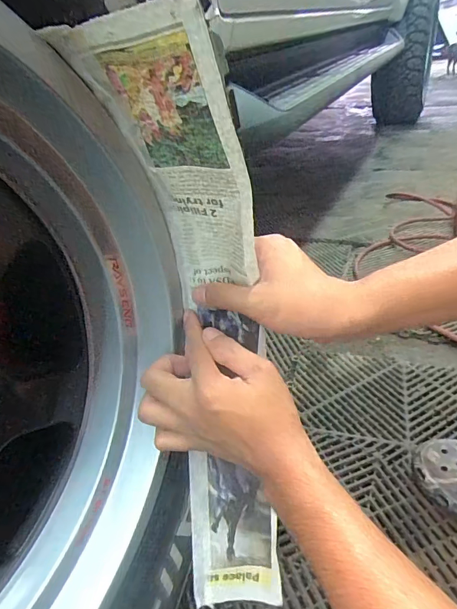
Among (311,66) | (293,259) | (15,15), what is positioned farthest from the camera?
(311,66)

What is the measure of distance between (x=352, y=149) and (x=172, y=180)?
6.889 ft

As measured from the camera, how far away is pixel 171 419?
0.339m

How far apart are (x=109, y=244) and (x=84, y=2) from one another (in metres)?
0.161

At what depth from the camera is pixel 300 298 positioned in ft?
1.022

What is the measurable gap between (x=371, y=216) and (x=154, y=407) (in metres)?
1.246

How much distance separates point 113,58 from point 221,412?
9.30 inches

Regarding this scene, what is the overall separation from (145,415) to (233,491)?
146 mm

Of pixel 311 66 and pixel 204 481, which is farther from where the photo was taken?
pixel 311 66

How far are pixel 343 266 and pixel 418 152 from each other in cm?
114.6

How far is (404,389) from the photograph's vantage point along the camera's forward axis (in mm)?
737

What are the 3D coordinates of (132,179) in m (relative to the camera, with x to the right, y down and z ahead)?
(-0.070, -0.091, 0.303)

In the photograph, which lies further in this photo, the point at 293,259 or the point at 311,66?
the point at 311,66

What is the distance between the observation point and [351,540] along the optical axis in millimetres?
250

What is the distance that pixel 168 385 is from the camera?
33.4 centimetres

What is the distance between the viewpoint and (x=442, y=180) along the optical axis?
5.101 feet

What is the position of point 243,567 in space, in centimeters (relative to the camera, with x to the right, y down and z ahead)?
(1.5, 27.6, 42.1)

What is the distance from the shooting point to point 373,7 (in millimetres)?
1435

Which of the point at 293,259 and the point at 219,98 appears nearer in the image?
the point at 219,98

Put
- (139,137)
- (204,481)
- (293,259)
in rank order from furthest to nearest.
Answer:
(204,481) > (293,259) > (139,137)

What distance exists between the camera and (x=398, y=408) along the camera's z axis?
2.308 feet

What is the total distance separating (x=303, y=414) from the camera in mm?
707

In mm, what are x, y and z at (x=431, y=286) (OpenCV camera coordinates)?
(145, -12, 294)
